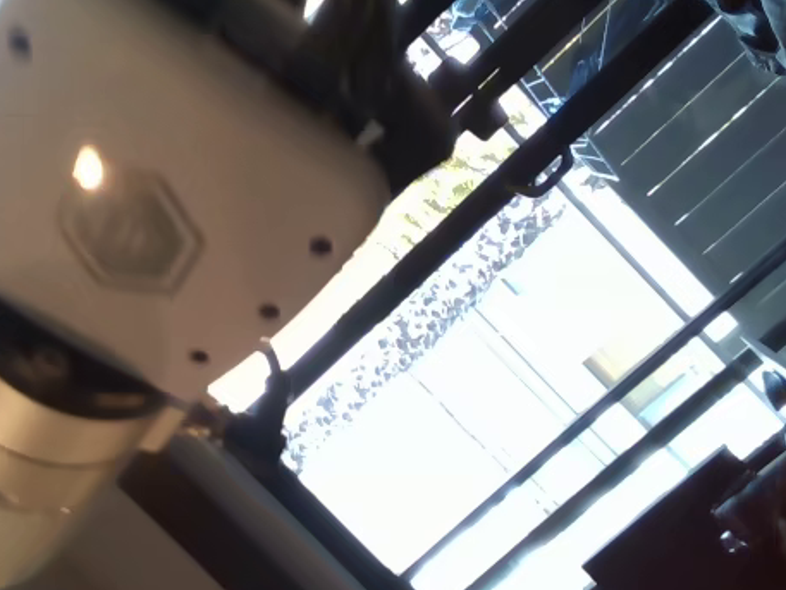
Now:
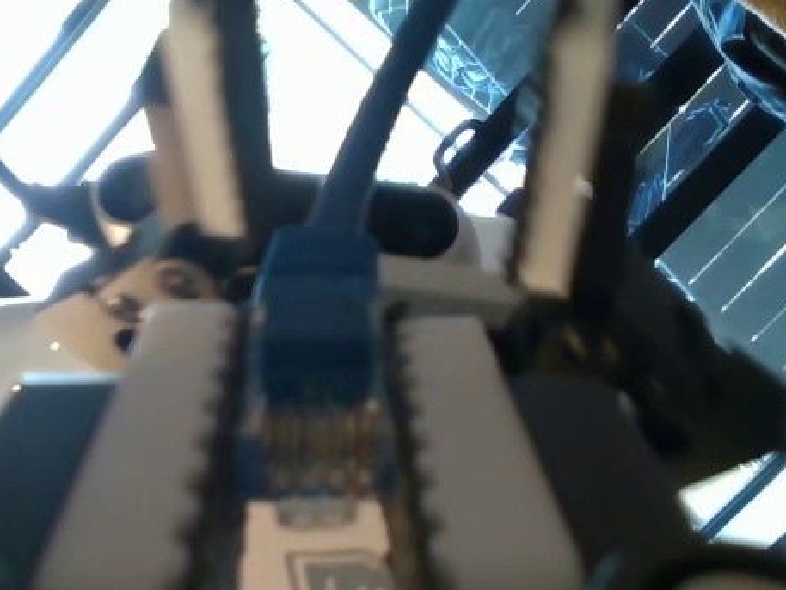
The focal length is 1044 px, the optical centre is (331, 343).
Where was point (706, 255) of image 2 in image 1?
[640, 136]
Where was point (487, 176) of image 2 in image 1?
[425, 43]
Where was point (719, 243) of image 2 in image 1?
[653, 126]
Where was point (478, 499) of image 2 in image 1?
moved
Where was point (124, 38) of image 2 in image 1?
out of view
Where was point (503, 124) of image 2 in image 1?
out of view
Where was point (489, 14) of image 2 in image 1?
out of view
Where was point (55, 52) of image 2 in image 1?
out of view
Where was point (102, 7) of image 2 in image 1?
out of view
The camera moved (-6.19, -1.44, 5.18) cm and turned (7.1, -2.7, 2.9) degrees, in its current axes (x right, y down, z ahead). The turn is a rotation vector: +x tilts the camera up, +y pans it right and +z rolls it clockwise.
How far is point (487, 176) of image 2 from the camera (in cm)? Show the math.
Same point in image 1: (425, 43)
Lens distortion: small
Without the rotation = (425, 43) rotated by (-7.1, 2.7, -2.9) degrees = (460, 172)
Shift in x = 460 - 487 = -27 px
Pixels from centre = 460 - 331 = 129 px
Depth = (focal length * move right - pixels from centre * move ahead) / shift = (1044 * (-6.19) - 129 * 5.18) / (-27) = (-6462.36 - 668.22) / (-27) = -7130.58 / (-27) = 264.1 cm
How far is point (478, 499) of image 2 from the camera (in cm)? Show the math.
Same point in image 1: it moved, so can't triangulate
Depth ~ 8.7 cm
